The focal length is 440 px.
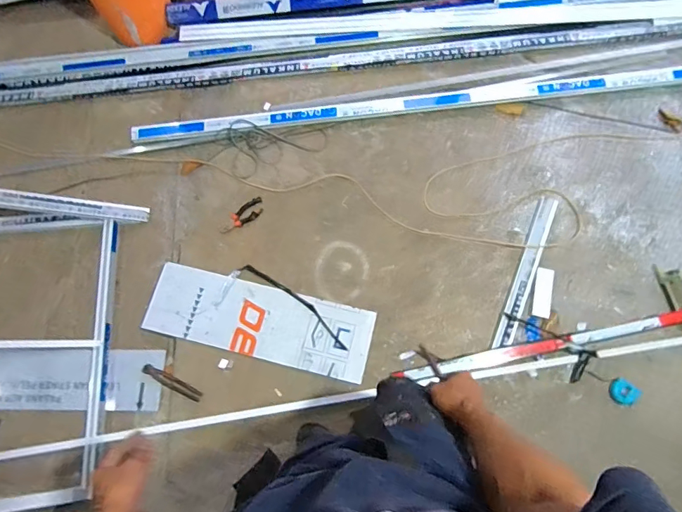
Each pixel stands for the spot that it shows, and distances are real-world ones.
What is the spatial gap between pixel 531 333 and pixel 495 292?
16.5 cm

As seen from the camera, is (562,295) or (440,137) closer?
(562,295)

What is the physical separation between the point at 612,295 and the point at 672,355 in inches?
9.14

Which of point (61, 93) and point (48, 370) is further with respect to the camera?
point (61, 93)

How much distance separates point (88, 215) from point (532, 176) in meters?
1.549

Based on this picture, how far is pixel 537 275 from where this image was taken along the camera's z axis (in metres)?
1.417

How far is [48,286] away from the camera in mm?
1523

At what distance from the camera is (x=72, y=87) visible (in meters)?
1.717

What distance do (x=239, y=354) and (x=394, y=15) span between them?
1.405m

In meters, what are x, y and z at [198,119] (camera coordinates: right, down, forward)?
(-0.559, -0.537, 1.719)

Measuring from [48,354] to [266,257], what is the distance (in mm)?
748

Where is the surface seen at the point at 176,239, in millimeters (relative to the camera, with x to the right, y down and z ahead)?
(-587, -59, 1561)

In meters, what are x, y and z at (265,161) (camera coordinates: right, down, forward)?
(-0.278, -0.348, 1.611)

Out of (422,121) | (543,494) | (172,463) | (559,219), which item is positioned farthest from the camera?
(422,121)

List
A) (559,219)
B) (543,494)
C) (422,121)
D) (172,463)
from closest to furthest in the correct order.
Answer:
(543,494) < (172,463) < (559,219) < (422,121)

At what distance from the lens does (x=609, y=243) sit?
1.472 metres

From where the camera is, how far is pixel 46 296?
4.981 ft

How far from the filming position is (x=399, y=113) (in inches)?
65.23

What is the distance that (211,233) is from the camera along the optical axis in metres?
1.535

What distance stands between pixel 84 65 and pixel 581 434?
217.5cm

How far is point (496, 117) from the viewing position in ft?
5.350

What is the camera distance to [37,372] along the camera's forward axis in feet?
4.522

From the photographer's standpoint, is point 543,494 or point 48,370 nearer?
point 543,494
